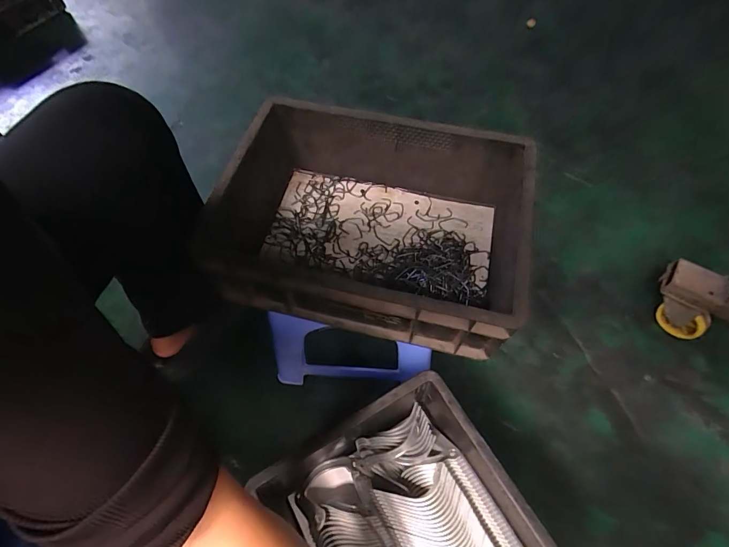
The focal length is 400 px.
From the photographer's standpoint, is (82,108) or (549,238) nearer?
(82,108)

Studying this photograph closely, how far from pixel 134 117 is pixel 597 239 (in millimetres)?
843

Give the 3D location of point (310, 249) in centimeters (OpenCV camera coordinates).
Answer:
(-7.2, -3.2, 52.9)

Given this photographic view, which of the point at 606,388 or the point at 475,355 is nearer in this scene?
the point at 475,355

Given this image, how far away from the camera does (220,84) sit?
117.5cm

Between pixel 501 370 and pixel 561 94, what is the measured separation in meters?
0.770

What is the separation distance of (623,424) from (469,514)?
14.95 inches

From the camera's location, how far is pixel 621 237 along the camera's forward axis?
0.823 metres

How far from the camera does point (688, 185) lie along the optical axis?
0.806 m

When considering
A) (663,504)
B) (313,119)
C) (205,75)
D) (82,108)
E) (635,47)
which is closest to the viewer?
(82,108)

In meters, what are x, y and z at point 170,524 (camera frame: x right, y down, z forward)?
(-0.096, 0.124, 0.195)

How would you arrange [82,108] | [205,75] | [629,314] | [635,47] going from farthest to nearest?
[205,75] > [635,47] > [629,314] > [82,108]

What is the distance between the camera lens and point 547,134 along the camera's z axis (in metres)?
1.028

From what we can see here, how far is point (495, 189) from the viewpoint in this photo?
53.0 cm

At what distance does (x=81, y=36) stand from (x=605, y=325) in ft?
5.799

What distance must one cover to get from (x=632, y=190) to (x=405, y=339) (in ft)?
2.320

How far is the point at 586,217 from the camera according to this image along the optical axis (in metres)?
0.860

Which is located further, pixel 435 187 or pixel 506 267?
pixel 435 187

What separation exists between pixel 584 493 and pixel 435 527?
1.036 feet

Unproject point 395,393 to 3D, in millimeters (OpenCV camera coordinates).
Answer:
(36, 139, 460)

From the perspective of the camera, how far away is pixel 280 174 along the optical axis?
570mm

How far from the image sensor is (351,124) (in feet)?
1.624

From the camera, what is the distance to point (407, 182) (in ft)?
1.824
